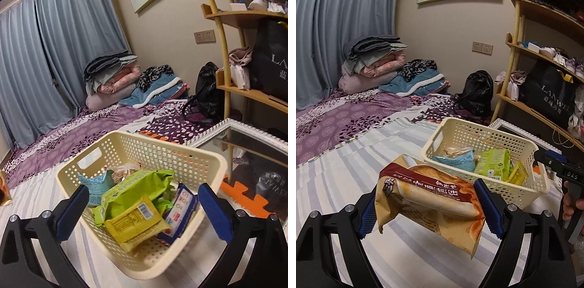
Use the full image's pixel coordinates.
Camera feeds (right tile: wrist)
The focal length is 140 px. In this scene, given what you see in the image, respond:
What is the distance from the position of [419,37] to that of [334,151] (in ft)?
4.39

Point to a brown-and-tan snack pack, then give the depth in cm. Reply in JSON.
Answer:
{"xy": [429, 199], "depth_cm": 7.8}

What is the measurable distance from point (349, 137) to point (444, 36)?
1130mm

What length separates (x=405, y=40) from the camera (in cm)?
120.2

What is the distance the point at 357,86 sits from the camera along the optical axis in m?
0.97

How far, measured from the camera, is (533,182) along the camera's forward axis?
0.27m

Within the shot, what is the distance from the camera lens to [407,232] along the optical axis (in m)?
0.22

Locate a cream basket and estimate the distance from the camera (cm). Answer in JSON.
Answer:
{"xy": [477, 135], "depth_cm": 38.6}

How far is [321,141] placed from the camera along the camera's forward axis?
19.97 inches

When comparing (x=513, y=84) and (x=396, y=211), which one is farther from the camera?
(x=513, y=84)

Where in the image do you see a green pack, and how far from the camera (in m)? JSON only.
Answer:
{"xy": [493, 164], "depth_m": 0.284}

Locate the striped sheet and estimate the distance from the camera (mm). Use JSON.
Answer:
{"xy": [320, 176], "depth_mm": 298}

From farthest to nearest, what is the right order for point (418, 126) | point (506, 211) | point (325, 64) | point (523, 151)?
point (325, 64), point (418, 126), point (523, 151), point (506, 211)

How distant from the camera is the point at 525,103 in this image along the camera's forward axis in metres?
0.65

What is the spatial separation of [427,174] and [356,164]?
0.36m

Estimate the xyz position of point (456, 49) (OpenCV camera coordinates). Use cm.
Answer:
(15.7, -80.8, 95.8)

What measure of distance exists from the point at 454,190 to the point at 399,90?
3.737ft

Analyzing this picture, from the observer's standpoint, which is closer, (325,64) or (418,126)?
(418,126)

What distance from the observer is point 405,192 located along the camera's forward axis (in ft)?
0.26

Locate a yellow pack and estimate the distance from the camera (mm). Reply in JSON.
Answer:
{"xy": [517, 174], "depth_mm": 260}

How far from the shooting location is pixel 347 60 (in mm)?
896

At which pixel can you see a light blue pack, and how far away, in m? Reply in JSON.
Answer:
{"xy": [455, 160], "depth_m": 0.298}

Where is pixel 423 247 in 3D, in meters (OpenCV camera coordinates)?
(-0.028, 0.194, 0.201)
